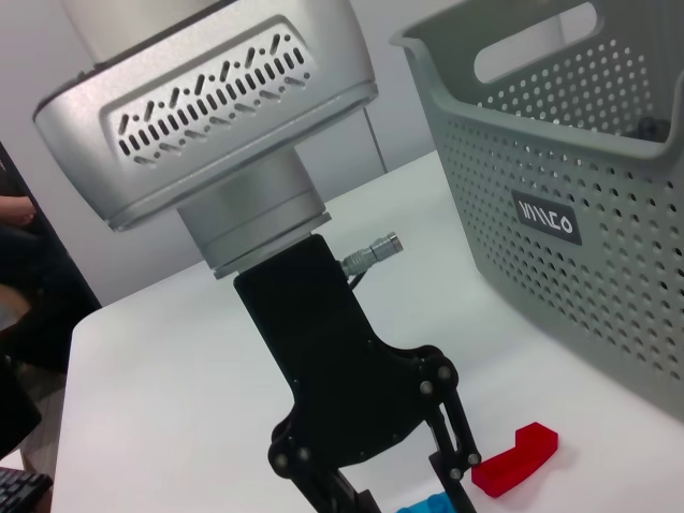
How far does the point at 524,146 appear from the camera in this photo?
32.8 centimetres

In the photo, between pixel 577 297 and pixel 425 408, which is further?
pixel 577 297

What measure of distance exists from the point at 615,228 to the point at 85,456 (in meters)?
0.405

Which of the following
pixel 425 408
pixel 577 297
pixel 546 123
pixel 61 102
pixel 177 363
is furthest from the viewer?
pixel 177 363

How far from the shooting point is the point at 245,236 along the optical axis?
240mm

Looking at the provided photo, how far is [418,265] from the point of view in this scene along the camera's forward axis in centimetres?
55.9

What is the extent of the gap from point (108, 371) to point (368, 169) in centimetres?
39.8

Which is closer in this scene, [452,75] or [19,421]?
[452,75]

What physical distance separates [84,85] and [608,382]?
306 millimetres

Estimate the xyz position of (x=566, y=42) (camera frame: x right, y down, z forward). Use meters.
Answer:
(0.282, -0.269, 0.824)

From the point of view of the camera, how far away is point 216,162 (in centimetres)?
21.4

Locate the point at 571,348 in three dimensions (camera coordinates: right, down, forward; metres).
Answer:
(0.138, 0.055, 0.392)

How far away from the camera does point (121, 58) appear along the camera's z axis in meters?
0.207

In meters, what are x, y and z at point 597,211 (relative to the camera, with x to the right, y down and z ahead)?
(0.116, -0.020, 0.297)

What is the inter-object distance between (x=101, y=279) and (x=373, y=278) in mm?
391

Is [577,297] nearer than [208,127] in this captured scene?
No

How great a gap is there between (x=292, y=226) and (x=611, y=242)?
152 mm

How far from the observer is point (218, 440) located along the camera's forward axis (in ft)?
1.477

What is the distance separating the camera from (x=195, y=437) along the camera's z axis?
46.2 centimetres

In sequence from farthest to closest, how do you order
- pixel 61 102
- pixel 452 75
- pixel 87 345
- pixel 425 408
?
pixel 87 345 → pixel 452 75 → pixel 425 408 → pixel 61 102

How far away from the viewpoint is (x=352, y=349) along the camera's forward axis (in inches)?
9.74

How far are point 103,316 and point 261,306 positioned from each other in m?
0.523

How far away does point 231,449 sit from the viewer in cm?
43.7
